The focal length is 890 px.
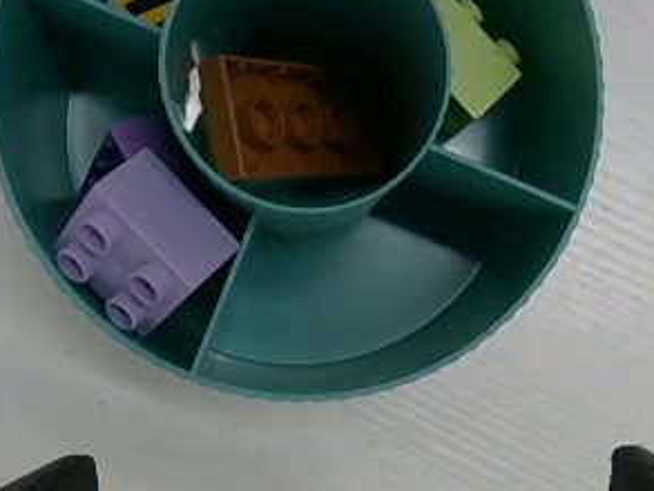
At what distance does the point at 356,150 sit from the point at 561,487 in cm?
14.5

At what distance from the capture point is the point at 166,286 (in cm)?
20.1

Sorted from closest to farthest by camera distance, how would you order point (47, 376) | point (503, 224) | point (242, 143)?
point (242, 143) < point (503, 224) < point (47, 376)

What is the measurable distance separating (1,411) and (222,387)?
127 mm

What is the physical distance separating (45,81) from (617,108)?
19.2cm

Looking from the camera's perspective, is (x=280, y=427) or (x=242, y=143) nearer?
(x=242, y=143)

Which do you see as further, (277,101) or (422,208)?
(422,208)

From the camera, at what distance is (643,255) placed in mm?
317

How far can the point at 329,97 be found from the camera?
26.8 centimetres

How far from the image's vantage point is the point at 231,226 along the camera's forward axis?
218mm

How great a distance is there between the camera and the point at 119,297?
0.21m

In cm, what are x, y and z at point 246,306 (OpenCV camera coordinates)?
(-2.5, 2.0, 28.3)

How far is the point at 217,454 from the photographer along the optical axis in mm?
306

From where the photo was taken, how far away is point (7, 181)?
21.2 cm

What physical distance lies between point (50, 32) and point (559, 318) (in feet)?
0.62

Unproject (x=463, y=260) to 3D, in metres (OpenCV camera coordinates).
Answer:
(0.044, 0.005, 0.285)

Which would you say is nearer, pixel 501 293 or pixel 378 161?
pixel 501 293

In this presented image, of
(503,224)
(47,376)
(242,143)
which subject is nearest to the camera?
(242,143)

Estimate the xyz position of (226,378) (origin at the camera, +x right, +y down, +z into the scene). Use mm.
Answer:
(-25, 34, 222)

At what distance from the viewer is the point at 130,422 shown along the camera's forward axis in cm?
30.4

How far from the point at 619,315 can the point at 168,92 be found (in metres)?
0.20

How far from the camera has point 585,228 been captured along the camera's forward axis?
1.037 feet

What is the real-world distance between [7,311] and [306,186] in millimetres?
117
